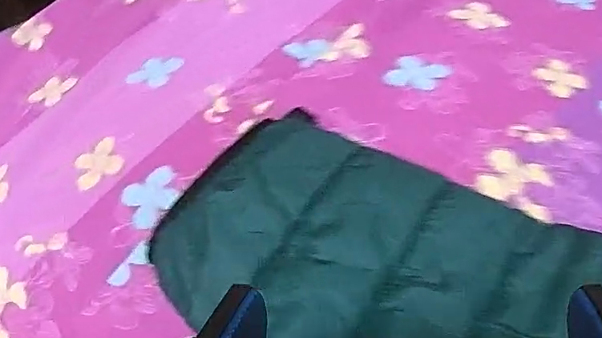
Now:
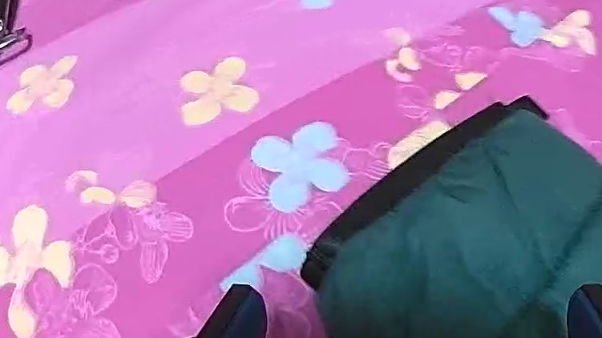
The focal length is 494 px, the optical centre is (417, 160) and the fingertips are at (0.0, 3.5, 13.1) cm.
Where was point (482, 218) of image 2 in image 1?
[245, 198]
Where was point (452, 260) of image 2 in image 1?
[226, 230]
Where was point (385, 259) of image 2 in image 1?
[183, 237]
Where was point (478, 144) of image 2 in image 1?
[243, 151]
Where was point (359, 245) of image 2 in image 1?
[168, 232]
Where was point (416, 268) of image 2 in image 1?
[204, 241]
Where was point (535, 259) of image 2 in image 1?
[284, 217]
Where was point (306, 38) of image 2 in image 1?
[153, 109]
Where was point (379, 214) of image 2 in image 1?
[180, 211]
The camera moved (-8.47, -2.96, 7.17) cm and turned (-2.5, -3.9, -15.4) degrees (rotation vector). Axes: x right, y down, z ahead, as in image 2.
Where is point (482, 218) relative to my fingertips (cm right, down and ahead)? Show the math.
Same point in image 1: (245, 198)
Lens distortion: small
Without the rotation = (245, 198) rotated by (2.5, 3.9, 15.4) degrees = (281, 135)
Shift in x = 281 - 482 = -201 px
Pixels from centre = 281 - 417 = -136 px
Depth = (focal length * move right - pixels from centre * move ahead) / shift = (494 * (-8.47) - (-136) * 7.17) / (-201) = (-4184.18 - (-975.12)) / (-201) = -3209.06 / (-201) = 16.0 cm
Right of the camera = (x - centre x) * depth / focal length = (482 - 417) * 16.0 / 494 = 2.1 cm
Down from the camera = (y - centre y) * depth / focal length = (218 - 160) * 16.0 / 494 = 1.9 cm
Offset = (right, down, depth) - fingertips = (2.1, 1.9, 16.0) - (0.0, 3.5, 13.1) = (2.1, -1.6, 2.9) cm
If I closed now, would that point be between the fingertips? no
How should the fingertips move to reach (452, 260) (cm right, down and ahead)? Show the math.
Same point in image 1: (226, 230)
Lens distortion: too large to triangulate
Depth: about 14.0 cm
Right of the camera = (x - centre x) * depth / focal length = (452 - 417) * 14.0 / 494 = 1.0 cm
Down from the camera = (y - centre y) * depth / focal length = (260 - 160) * 14.0 / 494 = 2.8 cm
Offset = (right, down, depth) - fingertips = (1.0, 2.8, 14.0) - (0.0, 3.5, 13.1) = (1.0, -0.7, 0.9) cm
If I closed now, would that point be between the fingertips? maybe
